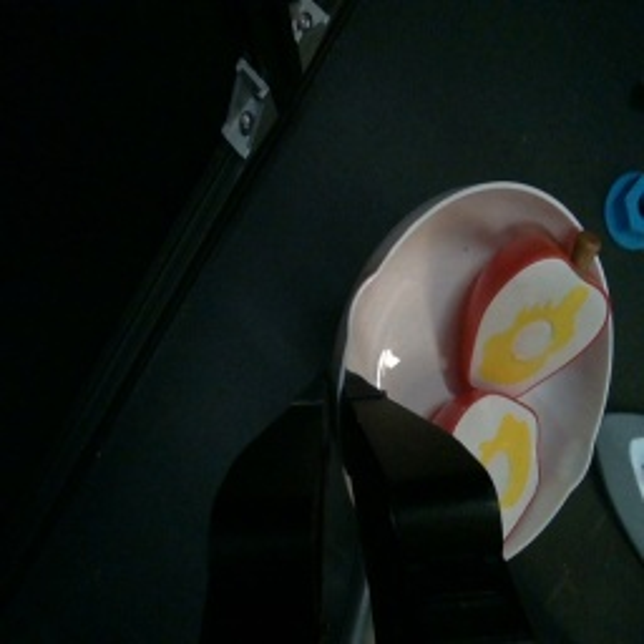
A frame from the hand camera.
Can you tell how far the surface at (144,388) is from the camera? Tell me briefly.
26.1 cm from the camera.
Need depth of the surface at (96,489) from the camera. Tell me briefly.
Maybe 26.4 cm.
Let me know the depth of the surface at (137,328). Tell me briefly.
Estimated at 25.7 cm.
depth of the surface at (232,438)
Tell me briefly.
It's roughly 25.6 cm from the lens.
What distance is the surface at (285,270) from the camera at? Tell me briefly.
Close to 25.3 cm.
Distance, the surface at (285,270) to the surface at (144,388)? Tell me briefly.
Somewhere around 11.1 cm.
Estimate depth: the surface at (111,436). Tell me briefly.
The depth is 26.4 cm.
